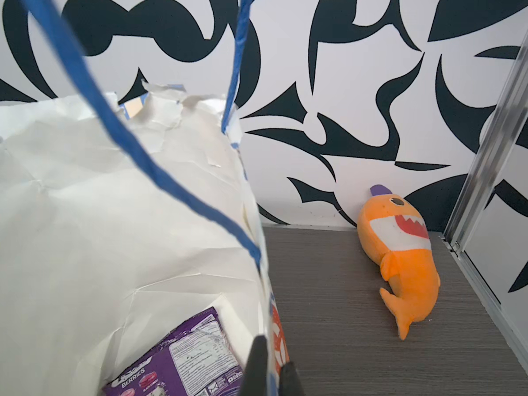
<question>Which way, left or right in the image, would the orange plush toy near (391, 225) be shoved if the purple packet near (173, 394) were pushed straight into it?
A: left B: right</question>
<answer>B</answer>
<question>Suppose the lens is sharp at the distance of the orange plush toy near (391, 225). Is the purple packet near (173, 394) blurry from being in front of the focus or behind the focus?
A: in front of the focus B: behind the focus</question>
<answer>A</answer>
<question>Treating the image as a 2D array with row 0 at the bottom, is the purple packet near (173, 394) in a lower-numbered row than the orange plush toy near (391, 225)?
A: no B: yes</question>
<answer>B</answer>
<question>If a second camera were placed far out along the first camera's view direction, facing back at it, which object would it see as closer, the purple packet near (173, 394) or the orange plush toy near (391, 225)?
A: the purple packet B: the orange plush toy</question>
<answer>B</answer>
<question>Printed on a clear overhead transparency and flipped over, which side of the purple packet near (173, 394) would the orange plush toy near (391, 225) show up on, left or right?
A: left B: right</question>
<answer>A</answer>
